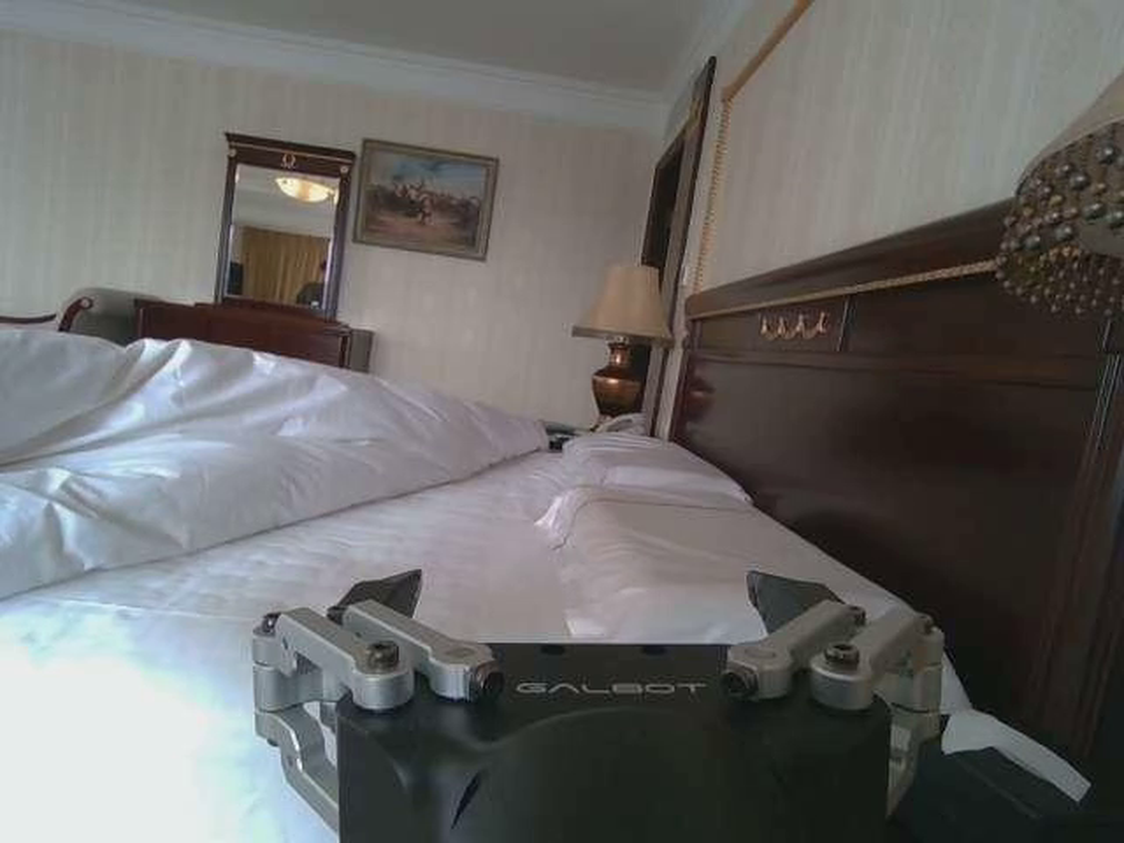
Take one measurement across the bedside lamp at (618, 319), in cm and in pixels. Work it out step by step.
Physical size: about 54.3 cm
Edges: (608, 272), (636, 399)
Apparent size = sqrt((636 - 608)^2 + (399 - 272)^2) = 130 px
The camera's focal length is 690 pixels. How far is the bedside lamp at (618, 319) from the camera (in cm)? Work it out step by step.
Distance from the camera = focal length * physical size / apparent size = 690 * 54.3 / 130 = 288.2 cm
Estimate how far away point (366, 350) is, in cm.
407.4
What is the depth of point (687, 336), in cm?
238.7
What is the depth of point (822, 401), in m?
1.333
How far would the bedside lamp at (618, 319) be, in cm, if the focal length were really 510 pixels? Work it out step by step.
Distance from the camera = focal length * physical size / apparent size = 510 * 54.3 / 130 = 213.0 cm
